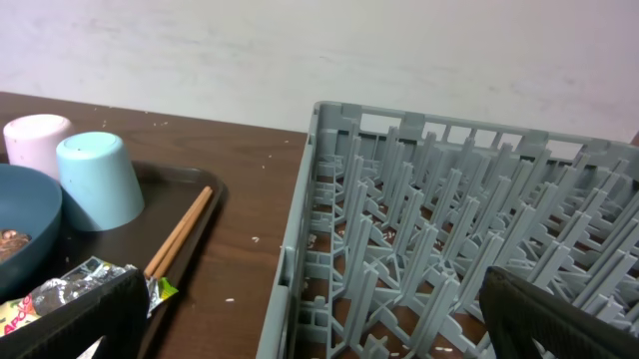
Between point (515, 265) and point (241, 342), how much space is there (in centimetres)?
27.8

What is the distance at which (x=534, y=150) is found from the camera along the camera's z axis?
453 mm

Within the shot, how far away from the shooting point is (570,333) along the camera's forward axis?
0.202 ft

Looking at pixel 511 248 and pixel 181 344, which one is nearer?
pixel 181 344

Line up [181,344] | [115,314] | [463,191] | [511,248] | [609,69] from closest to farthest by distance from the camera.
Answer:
1. [115,314]
2. [181,344]
3. [511,248]
4. [463,191]
5. [609,69]

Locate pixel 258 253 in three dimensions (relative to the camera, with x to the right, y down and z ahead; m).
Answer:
(-0.060, 0.078, 0.333)

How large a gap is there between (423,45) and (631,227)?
1.195ft

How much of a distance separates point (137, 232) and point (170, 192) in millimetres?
74

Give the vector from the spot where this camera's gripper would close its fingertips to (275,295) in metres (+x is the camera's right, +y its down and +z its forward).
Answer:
(-0.022, 0.028, 0.077)

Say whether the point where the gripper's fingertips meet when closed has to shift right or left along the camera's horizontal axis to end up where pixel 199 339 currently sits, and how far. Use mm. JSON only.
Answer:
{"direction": "left", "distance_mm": 91}

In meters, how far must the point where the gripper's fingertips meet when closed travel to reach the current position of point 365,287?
0.136

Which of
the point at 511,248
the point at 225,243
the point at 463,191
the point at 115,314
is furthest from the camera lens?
the point at 463,191

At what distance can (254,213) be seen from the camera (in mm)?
389

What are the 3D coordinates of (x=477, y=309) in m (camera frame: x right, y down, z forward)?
(0.046, 0.038, 0.092)

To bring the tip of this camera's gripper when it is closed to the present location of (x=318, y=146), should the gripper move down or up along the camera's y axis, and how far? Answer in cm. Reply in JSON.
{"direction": "up", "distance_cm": 8.1}

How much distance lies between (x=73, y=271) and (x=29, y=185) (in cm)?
13.6

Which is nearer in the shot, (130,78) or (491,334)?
(491,334)

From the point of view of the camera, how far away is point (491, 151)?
1.455 ft

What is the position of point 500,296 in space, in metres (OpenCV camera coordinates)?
(0.047, 0.030, 0.081)

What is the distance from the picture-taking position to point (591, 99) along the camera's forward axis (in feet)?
1.779

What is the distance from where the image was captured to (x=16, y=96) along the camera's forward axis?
0.600m

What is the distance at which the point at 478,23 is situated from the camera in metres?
0.503

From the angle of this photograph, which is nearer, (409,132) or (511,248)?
(511,248)

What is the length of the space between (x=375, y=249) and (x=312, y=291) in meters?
0.081

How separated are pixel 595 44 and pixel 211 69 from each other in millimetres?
626

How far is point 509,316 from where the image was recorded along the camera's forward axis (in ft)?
0.254

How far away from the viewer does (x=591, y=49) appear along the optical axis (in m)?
0.508
